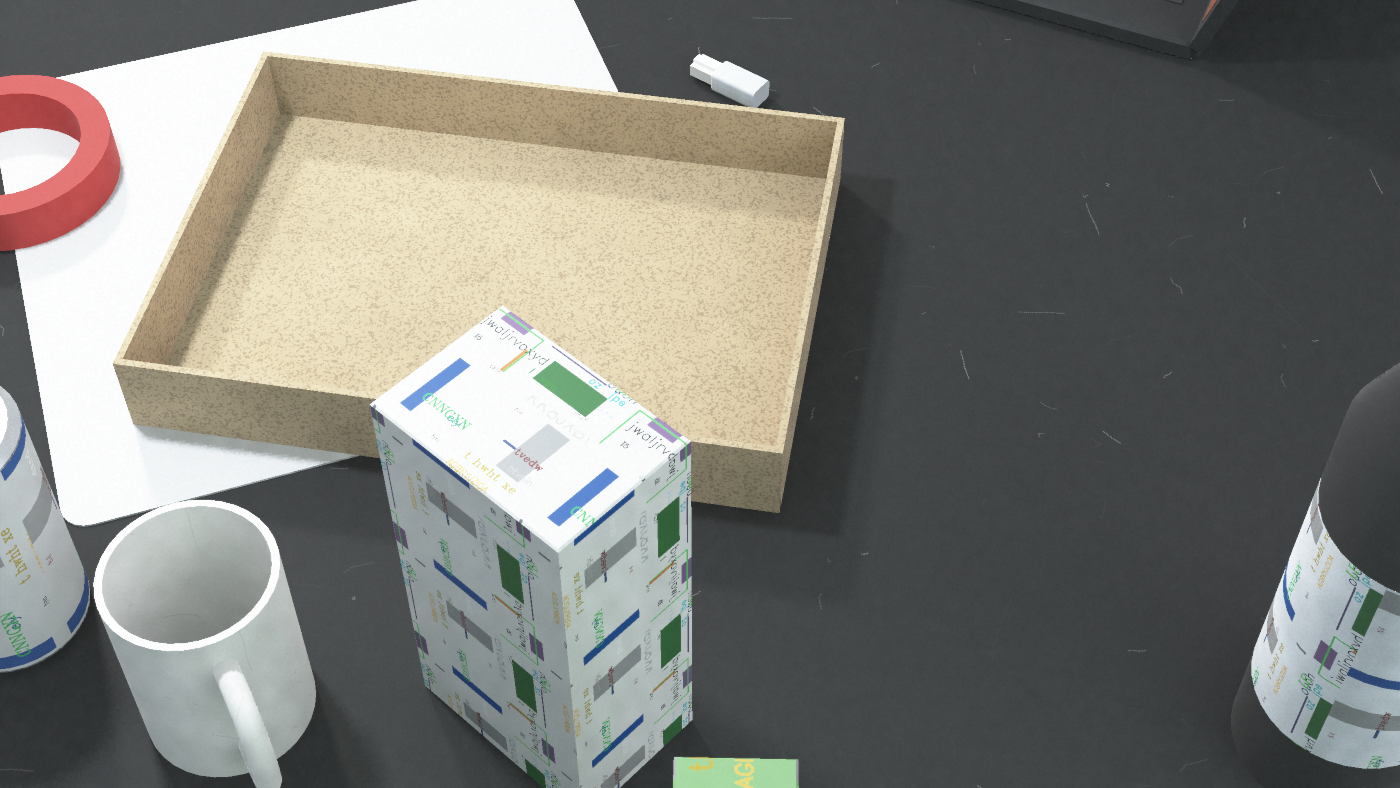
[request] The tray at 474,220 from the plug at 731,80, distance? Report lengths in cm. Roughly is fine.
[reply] 16 centimeters
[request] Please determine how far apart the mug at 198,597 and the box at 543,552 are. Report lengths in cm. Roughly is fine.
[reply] 22 centimeters
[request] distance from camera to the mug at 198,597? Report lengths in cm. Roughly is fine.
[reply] 81 centimeters
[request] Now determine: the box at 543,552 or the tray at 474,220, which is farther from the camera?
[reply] the tray
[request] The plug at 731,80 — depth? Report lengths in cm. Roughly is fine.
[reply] 105 centimeters
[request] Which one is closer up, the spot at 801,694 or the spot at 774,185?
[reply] the spot at 801,694
